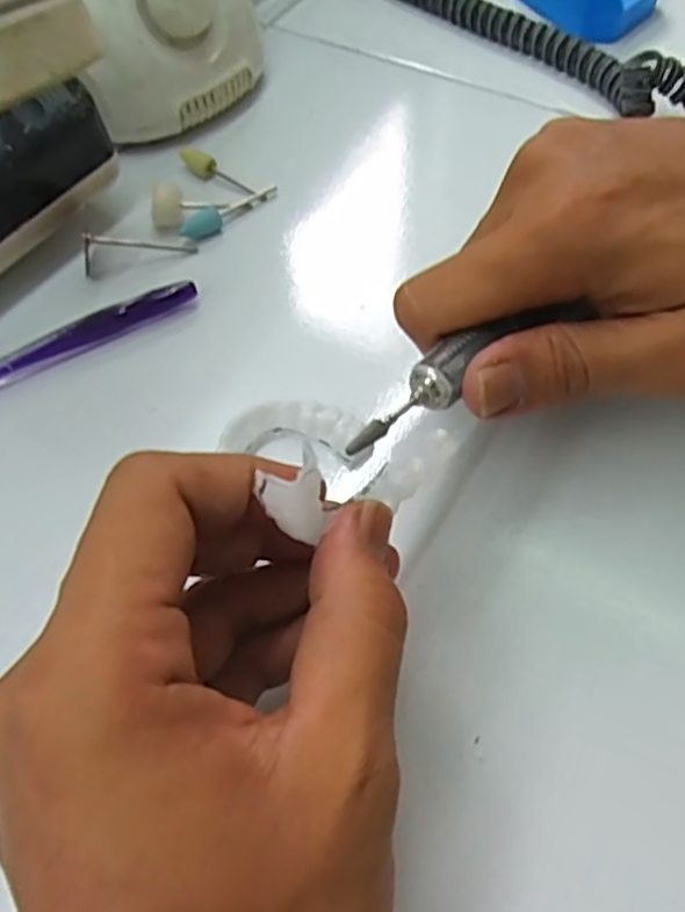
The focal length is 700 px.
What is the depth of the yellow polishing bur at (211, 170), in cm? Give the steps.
Opposite edges: (187, 147), (247, 195)
Actual span ≈ 3.6 cm
Apparent span = √((247 − 187)² + (195 − 147)²) = 77 px
Depth = focal length × actual span ÷ apparent span = 700 × 3.6 ÷ 77 = 32.7 cm
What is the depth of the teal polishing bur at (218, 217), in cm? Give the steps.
Opposite edges: (180, 226), (275, 195)
Actual span ≈ 4.4 cm
Apparent span = √((275 − 180)² + (226 − 195)²) = 100 px
Depth = focal length × actual span ÷ apparent span = 700 × 4.4 ÷ 100 = 30.8 cm
